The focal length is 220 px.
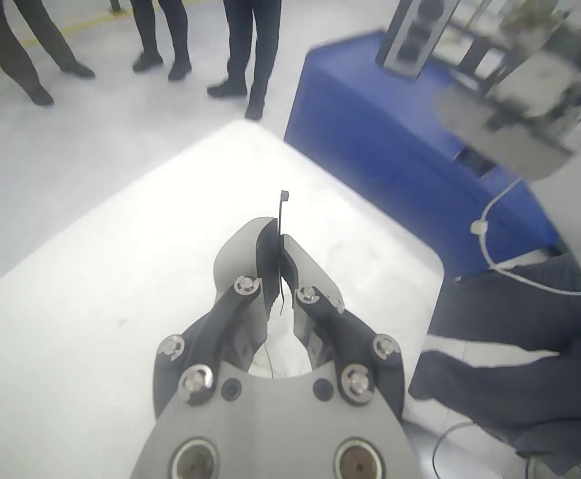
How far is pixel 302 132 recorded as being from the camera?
57.7 cm

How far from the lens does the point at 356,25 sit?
9.132 ft

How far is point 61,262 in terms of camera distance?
312 mm

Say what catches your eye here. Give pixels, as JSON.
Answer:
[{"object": "thin black zip tie", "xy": [284, 196]}]

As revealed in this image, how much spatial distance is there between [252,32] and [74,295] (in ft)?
5.496

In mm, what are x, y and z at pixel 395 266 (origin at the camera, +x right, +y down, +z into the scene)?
(231, 54, 439)

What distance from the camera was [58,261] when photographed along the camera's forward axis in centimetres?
31.2

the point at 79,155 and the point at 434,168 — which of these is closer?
the point at 434,168

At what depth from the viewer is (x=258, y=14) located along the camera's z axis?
1.137 meters

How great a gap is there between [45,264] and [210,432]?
0.427 meters

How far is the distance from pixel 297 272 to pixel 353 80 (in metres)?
0.535

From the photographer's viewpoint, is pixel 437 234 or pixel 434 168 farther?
pixel 437 234

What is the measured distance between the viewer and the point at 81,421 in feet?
0.794

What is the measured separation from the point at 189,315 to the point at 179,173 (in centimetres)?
27.5

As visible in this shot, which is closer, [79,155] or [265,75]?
[79,155]

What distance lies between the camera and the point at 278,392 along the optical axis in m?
0.058

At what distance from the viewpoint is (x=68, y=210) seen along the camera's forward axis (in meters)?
1.050

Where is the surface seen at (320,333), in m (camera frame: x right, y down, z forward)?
(0.014, 0.034, 0.077)
